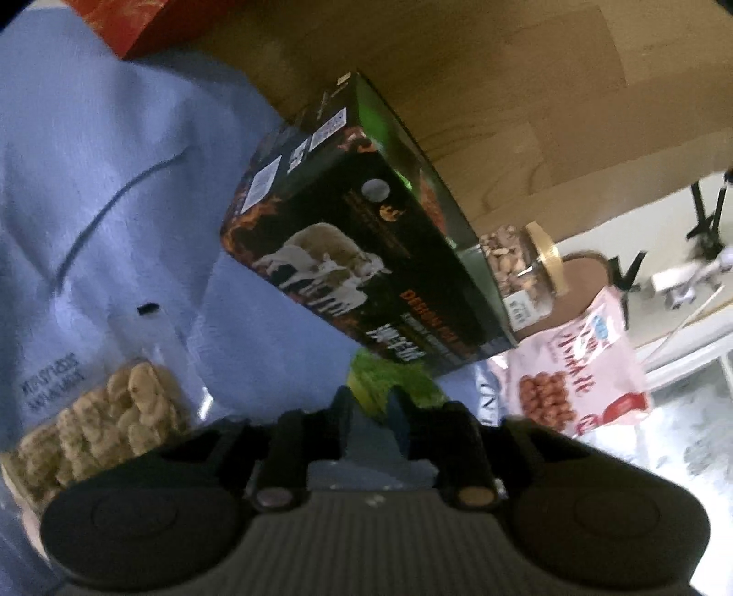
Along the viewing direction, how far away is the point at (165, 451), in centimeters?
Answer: 6.7
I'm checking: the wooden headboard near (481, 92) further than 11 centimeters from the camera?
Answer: Yes.
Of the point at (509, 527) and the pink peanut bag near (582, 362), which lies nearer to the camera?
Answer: point at (509, 527)
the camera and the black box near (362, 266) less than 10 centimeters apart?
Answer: No.
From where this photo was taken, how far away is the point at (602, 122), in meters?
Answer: 0.243
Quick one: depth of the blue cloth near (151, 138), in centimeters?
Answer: 11.3
